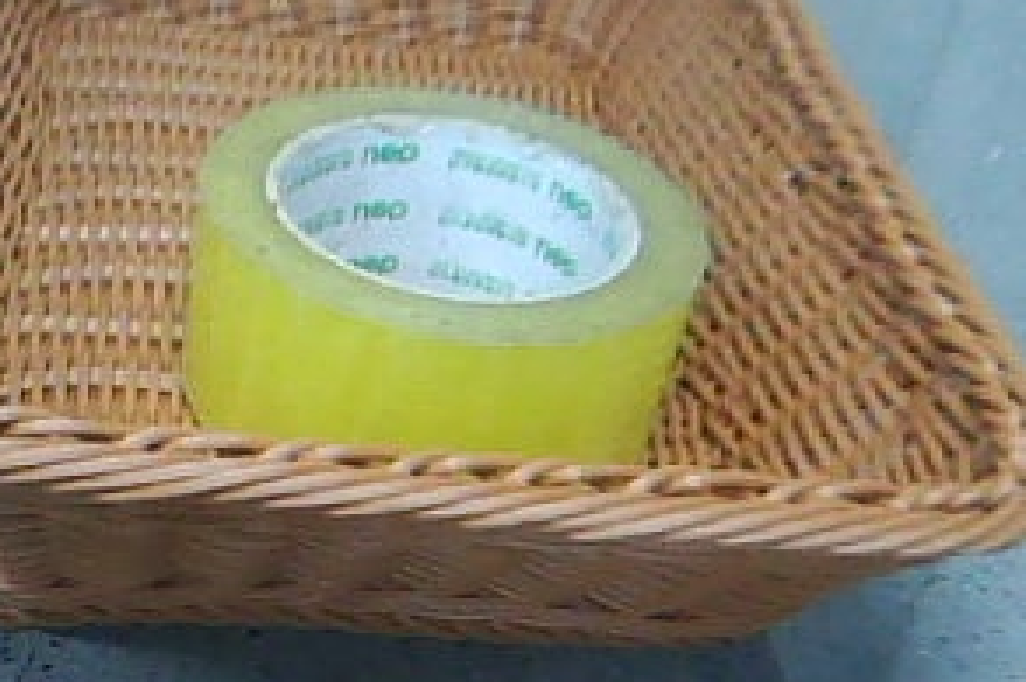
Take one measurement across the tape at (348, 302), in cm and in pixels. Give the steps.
Real size ~ 10.2 cm
Edges: (193, 248), (692, 297)
Size in pixels = sqrt((692 - 193)**2 + (297 - 248)**2) = 501 px
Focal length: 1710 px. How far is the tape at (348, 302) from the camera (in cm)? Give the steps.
Depth = focal length * real size / size in pixels = 1710 * 10.2 / 501 = 34.8 cm
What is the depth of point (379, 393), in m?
0.331
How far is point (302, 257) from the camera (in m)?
0.344
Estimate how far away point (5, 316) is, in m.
0.415
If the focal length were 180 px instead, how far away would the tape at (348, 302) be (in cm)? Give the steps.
Depth = focal length * real size / size in pixels = 180 * 10.2 / 501 = 3.7 cm
